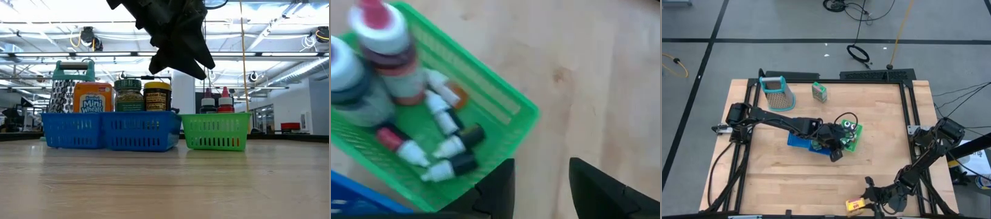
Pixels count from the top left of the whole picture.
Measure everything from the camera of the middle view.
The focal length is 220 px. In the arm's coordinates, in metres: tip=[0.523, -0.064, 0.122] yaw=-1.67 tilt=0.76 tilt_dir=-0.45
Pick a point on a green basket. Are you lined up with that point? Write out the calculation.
Green basket: pixel (504, 103)
Going straight down, the gripper lands at: (493, 187)
Offset right in the picture ≈ -0.002 m
Offset up in the picture ≈ 0.069 m
Picture right, in the arm's axes = (cos(yaw), sin(yaw)) = (cos(-1.67), sin(-1.67)) = (-0.099, -0.995)
Picture up, in the arm's axes = (-sin(yaw), cos(yaw)) = (0.995, -0.099)
Move = offset right × picture right + offset up × picture up = -0.002 × (-0.099, -0.995) + 0.069 × (0.995, -0.099) = (0.069, -0.005) m
Target = tip + move = (0.523, -0.064) + (0.069, -0.005) = (0.592, -0.069) m
Length of the move = √(0.069² + (-0.005)²) = 0.069 m
Lined up (within 0.02 m)? 0.069 ≥ 0.02, so no
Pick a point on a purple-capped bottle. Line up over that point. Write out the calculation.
Purple-capped bottle: pixel (331, 66)
Going straight down, the gripper lands at: (493, 187)
Offset right in the picture ≈ -0.105 m
Offset up in the picture ≈ 0.049 m
Picture right, in the arm's axes = (cos(yaw), sin(yaw)) = (cos(-1.67), sin(-1.67)) = (-0.099, -0.995)
Picture up, in the arm's axes = (-sin(yaw), cos(yaw)) = (0.995, -0.099)
Move = offset right × picture right + offset up × picture up = -0.105 × (-0.099, -0.995) + 0.049 × (0.995, -0.099) = (0.059, 0.100) m
Target = tip + move = (0.523, -0.064) + (0.059, 0.100) = (0.582, 0.036) m
Length of the move = √(0.059² + 0.100²) = 0.116 m
Lined up already (within 0.02 m)? 0.116 ≥ 0.02, so no
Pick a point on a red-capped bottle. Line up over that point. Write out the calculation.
Red-capped bottle: pixel (387, 41)
Going straight down, the gripper lands at: (493, 187)
Offset right in the picture ≈ -0.084 m
Offset up in the picture ≈ 0.071 m
Picture right, in the arm's axes = (cos(yaw), sin(yaw)) = (cos(-1.67), sin(-1.67)) = (-0.099, -0.995)
Picture up, in the arm's axes = (-sin(yaw), cos(yaw)) = (0.995, -0.099)
Move = offset right × picture right + offset up × picture up = -0.084 × (-0.099, -0.995) + 0.071 × (0.995, -0.099) = (0.079, 0.077) m
Target = tip + move = (0.523, -0.064) + (0.079, 0.077) = (0.602, 0.013) m
Length of the move = √(0.079² + 0.077²) = 0.110 m
Lined up already (within 0.02 m)? 0.110 ≥ 0.02, so no
